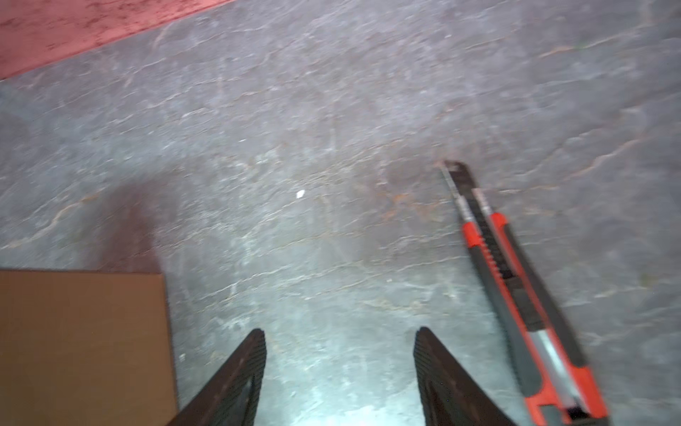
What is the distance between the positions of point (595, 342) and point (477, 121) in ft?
0.558

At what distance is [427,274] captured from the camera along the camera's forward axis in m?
0.192

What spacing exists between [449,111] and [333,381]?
0.237m

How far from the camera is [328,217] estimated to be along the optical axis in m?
0.224

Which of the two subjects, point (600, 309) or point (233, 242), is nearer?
point (600, 309)

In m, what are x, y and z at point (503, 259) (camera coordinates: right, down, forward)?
(0.120, 0.036, 0.172)

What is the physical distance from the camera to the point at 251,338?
89 mm

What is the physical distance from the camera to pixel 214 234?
25.1 centimetres

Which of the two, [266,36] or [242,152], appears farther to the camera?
[266,36]

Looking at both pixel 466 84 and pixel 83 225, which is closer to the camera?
pixel 466 84

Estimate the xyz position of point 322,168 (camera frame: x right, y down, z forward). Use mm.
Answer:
(-14, -36, 238)

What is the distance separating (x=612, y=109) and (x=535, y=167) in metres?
0.071

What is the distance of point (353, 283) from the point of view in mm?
204

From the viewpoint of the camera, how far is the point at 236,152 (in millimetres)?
270

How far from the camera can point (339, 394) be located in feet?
0.610

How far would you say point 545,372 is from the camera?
15.0cm

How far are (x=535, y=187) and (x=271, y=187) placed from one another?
9.05 inches

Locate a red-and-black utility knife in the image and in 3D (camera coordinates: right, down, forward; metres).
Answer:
(516, 288), at (0.124, 0.052, 0.164)
